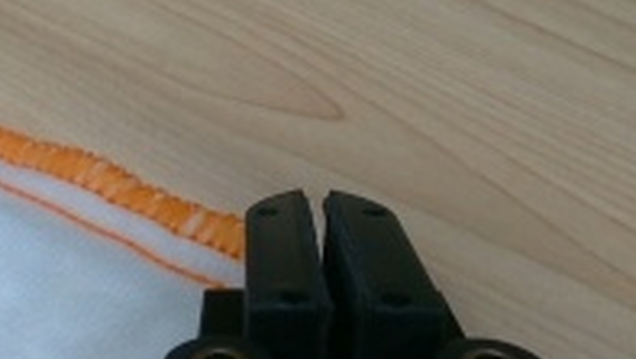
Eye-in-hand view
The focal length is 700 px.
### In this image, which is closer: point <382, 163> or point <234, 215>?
point <234, 215>

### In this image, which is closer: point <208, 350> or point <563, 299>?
point <208, 350>

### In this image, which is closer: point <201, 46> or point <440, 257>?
point <440, 257>

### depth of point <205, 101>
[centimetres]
14.8cm

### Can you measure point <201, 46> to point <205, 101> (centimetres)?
1.6cm

